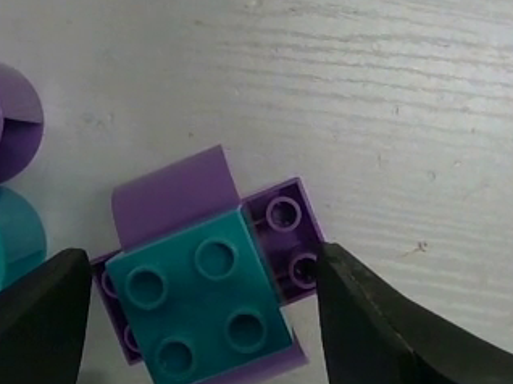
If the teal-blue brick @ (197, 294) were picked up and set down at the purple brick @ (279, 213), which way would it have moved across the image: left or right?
right

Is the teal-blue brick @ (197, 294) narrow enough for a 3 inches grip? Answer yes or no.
yes

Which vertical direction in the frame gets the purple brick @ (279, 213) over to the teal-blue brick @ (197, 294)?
down

